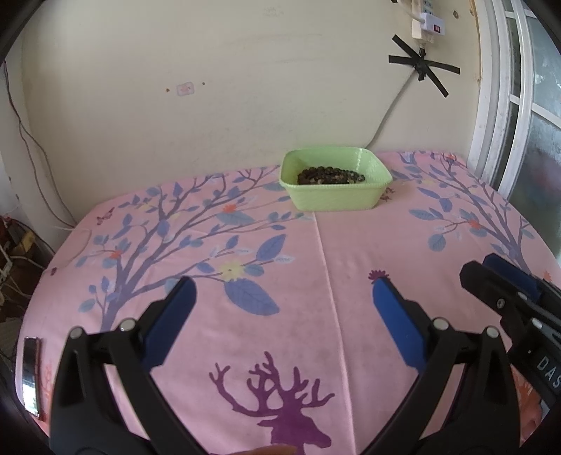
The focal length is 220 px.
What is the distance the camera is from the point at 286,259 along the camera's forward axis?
0.26 m

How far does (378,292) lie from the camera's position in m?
0.10

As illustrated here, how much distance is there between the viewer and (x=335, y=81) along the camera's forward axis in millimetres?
351

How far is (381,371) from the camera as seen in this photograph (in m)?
0.14

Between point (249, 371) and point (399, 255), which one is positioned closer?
point (249, 371)

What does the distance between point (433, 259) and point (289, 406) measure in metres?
0.24

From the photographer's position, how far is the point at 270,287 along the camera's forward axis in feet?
0.76

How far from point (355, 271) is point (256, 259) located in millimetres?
121

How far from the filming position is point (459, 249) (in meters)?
0.23

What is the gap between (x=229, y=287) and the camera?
0.24 meters

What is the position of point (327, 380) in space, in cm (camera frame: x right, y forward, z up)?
(3.8, 14.6, -13.7)

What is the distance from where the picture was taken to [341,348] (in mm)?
169

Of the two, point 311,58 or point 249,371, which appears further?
point 311,58

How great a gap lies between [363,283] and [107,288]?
356mm

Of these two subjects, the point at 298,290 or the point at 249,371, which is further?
the point at 298,290

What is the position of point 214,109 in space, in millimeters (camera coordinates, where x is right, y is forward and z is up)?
(-136, 370, 221)

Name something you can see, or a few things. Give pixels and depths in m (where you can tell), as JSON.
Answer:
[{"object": "cream wall", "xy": [245, 87], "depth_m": 0.349}, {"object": "light green square plastic basket", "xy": [333, 199], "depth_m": 0.307}, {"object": "purple deer", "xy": [293, 421]}, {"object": "white-framed window", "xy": [515, 104]}]

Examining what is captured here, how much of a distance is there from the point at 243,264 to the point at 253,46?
1.233 feet
